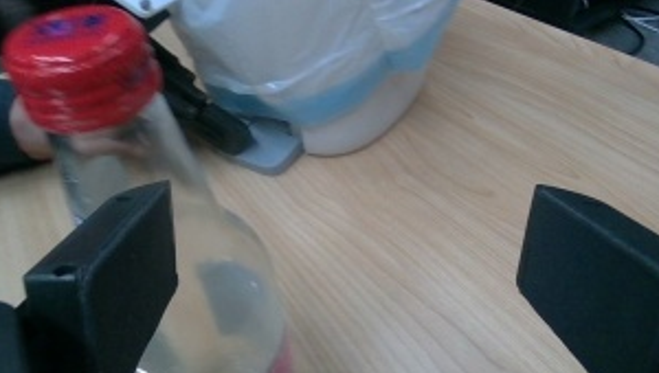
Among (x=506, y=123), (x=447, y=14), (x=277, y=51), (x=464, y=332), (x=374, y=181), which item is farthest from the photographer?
(x=506, y=123)

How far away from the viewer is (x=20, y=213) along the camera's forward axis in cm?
35.1

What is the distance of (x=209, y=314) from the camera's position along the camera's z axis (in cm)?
11.9

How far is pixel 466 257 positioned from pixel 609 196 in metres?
0.120

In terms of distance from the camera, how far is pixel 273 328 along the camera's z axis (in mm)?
157

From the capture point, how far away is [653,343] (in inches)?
2.74

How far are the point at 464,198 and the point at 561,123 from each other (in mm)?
126

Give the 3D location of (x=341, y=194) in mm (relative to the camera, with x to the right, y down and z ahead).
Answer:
(8, 6, 353)

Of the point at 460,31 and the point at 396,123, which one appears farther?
the point at 460,31

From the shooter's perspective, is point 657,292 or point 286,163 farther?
point 286,163

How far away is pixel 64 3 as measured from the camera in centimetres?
118.6

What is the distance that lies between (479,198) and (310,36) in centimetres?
16.4

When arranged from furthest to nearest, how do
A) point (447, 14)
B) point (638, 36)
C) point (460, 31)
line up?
point (638, 36) → point (460, 31) → point (447, 14)

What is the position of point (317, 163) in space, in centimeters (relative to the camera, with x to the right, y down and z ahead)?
(-1.0, -1.8, 38.0)

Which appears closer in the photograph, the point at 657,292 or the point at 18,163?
the point at 657,292

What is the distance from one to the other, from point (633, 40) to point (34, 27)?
198.3cm

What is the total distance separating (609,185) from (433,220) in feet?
0.432

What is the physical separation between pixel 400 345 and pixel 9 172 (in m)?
0.348

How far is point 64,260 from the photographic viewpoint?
6.4 centimetres

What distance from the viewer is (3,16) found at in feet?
3.687

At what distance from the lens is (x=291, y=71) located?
313mm

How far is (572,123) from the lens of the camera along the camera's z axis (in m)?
0.404

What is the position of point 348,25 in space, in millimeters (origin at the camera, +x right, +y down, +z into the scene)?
(11, -98, 292)
